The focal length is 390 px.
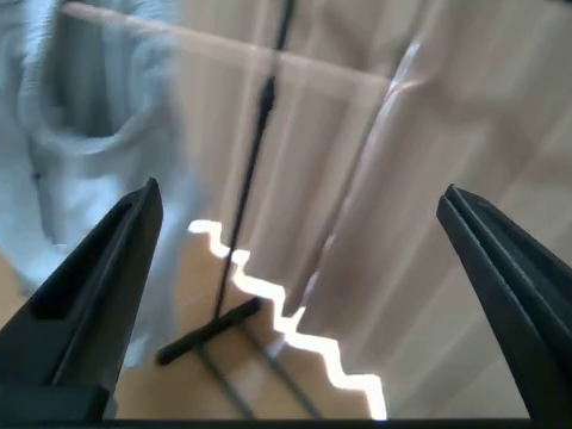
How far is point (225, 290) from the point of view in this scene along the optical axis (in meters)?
1.26

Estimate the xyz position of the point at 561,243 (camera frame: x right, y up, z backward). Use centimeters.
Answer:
(44.0, -4.7, -62.2)

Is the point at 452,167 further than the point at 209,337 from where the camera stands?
No

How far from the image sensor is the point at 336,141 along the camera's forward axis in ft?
2.64

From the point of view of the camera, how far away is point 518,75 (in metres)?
0.56

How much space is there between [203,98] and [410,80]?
1.874 ft

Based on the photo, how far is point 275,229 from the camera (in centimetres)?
104.2

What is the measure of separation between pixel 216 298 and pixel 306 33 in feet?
2.73

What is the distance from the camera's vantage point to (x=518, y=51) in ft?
1.79

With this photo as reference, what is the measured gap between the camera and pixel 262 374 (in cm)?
108.4

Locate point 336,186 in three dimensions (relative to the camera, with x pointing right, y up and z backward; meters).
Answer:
(0.111, 0.061, -0.851)

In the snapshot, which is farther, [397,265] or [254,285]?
[254,285]

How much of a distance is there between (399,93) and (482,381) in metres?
0.61

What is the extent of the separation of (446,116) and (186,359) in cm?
90.3

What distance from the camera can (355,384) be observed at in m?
1.08

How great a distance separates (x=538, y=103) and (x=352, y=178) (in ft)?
1.15

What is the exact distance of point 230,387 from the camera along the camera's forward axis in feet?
3.42

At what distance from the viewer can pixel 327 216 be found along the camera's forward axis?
0.90 m

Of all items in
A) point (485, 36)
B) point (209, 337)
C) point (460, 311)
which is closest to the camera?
point (485, 36)

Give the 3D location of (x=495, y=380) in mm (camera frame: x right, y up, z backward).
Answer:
(427, -339, -791)

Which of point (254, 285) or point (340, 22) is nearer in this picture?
point (340, 22)

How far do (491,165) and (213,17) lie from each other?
0.67 metres

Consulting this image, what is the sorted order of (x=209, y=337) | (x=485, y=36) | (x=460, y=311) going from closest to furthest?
(x=485, y=36) < (x=460, y=311) < (x=209, y=337)
